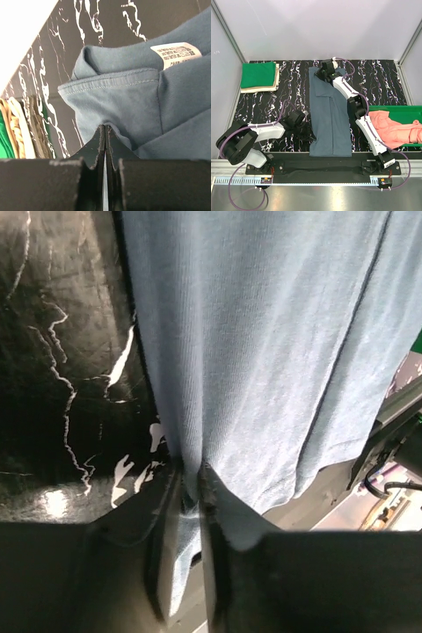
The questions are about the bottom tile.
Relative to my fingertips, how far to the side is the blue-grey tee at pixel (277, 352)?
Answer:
Right: 3.9 centimetres.
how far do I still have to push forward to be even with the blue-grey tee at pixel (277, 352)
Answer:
3.7 centimetres.
